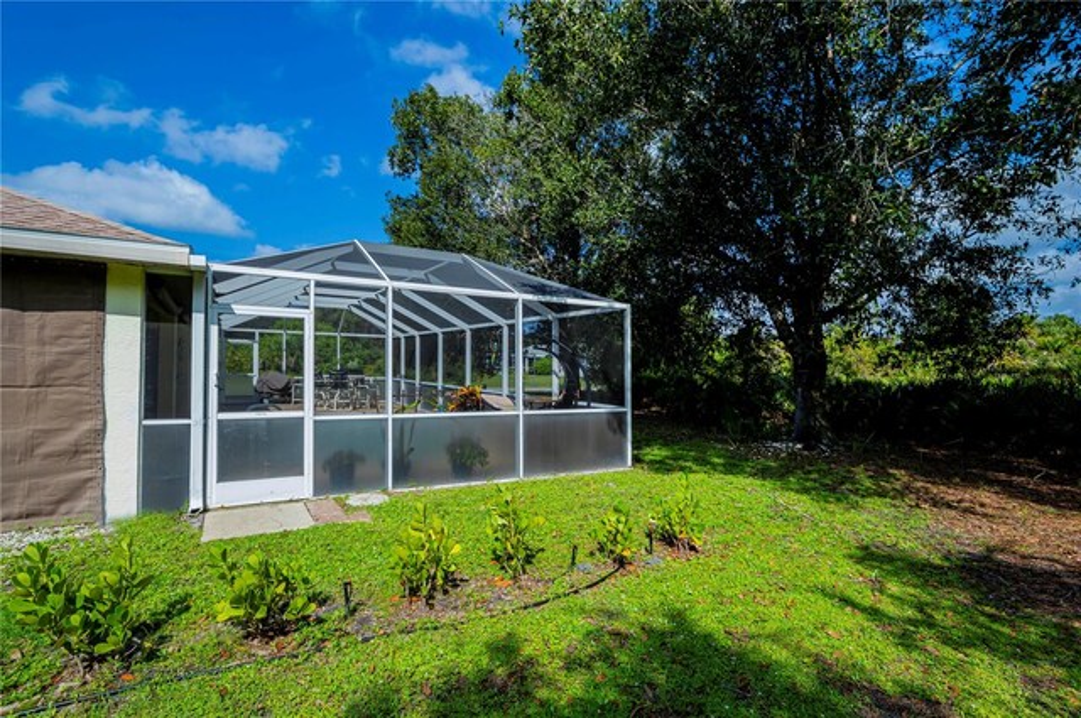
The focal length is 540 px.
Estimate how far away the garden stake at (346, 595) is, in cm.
336.7
